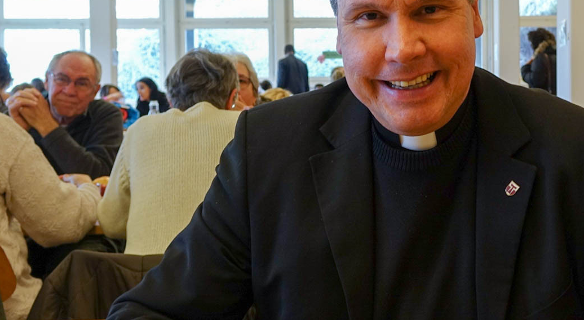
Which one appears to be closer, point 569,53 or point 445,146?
point 445,146

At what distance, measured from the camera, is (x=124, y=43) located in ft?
59.5

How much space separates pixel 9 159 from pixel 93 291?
2.19 ft

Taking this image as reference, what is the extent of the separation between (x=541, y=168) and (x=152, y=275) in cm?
65

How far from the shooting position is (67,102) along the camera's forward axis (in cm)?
489

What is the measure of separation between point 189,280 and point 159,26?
16838mm

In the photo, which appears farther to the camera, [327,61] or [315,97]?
[327,61]

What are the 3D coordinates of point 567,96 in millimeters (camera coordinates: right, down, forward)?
(2402, -559, 7070)

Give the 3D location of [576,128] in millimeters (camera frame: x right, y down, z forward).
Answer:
(461, -52, 1314)

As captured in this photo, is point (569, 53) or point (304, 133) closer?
point (304, 133)

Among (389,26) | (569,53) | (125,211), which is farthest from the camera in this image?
(569,53)

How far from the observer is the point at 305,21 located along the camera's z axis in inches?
695

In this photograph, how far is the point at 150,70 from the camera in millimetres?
18086

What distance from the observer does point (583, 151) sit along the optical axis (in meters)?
1.28

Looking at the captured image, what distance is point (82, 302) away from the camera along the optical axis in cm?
238

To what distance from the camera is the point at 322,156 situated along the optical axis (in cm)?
140

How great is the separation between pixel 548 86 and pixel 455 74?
26.6 ft

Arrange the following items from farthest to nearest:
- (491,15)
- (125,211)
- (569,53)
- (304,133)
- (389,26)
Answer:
(491,15) > (569,53) > (125,211) > (304,133) > (389,26)

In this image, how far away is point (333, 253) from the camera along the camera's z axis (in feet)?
4.34

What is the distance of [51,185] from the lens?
9.66ft

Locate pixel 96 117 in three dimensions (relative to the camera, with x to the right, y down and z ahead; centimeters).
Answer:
(-112, -25, 496)

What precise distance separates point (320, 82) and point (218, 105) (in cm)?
1284

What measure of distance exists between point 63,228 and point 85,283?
2.11ft
